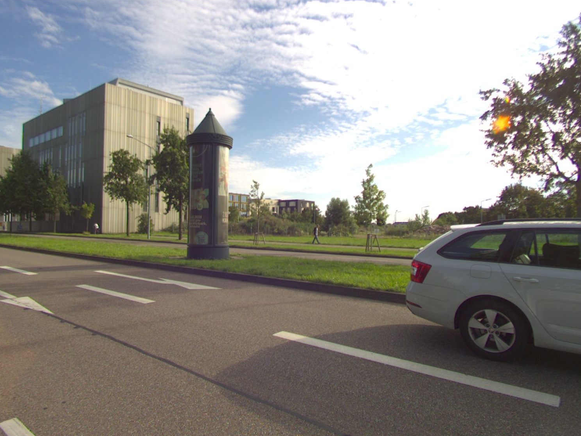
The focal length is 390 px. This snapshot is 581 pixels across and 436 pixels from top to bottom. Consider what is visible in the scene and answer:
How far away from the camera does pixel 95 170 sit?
201 ft

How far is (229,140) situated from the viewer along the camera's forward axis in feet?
45.3

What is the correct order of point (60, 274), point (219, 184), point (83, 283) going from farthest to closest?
point (219, 184), point (60, 274), point (83, 283)

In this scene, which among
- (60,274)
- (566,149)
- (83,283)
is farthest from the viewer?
(566,149)

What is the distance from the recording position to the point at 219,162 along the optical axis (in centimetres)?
1363

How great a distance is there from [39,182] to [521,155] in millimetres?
67235

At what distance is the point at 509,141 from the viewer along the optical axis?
2173 cm

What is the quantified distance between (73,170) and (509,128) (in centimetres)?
6727

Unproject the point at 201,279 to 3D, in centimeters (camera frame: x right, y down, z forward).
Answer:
(-231, 153, 986)

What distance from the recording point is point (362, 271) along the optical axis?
32.4ft

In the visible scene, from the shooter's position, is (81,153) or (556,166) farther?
(81,153)

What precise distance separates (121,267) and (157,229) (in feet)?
190

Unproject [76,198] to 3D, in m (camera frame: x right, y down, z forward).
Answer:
(-37.10, -3.33, 64.89)

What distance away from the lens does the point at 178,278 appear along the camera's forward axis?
10119mm

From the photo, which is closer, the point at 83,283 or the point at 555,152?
the point at 83,283

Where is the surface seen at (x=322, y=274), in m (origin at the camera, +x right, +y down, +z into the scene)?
(0.71, 1.28, 9.10)

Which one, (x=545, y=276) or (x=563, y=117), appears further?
(x=563, y=117)

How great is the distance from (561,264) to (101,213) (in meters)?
64.4

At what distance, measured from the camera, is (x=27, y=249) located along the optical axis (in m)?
19.0

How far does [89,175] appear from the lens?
62.4m

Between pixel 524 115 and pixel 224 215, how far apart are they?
14702 millimetres

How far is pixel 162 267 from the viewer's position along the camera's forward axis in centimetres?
1166

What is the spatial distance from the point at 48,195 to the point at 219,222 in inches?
1988
